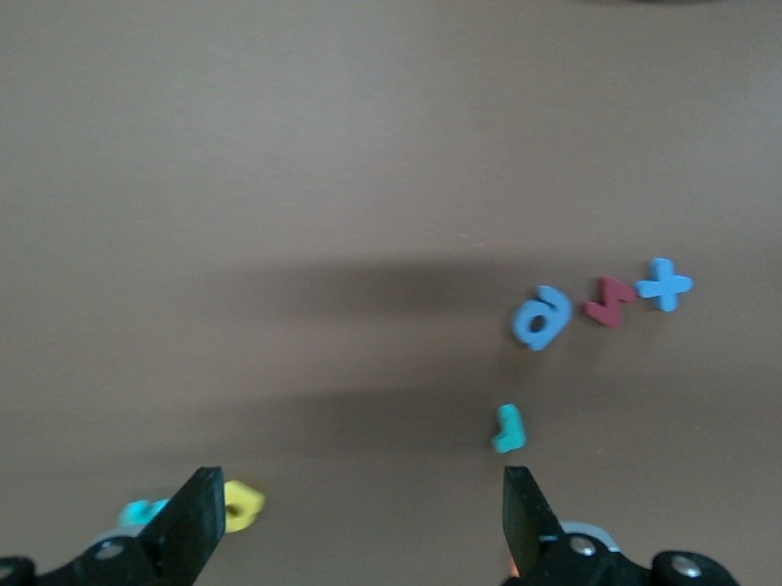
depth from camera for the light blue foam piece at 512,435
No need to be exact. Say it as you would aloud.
twenty-seven centimetres
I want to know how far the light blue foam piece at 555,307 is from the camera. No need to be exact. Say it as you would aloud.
twenty-six centimetres
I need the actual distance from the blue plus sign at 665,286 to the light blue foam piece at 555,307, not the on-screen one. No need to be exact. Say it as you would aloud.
six centimetres
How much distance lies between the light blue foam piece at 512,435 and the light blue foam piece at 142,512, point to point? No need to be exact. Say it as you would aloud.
twenty-two centimetres
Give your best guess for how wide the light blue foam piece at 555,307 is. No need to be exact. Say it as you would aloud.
three centimetres
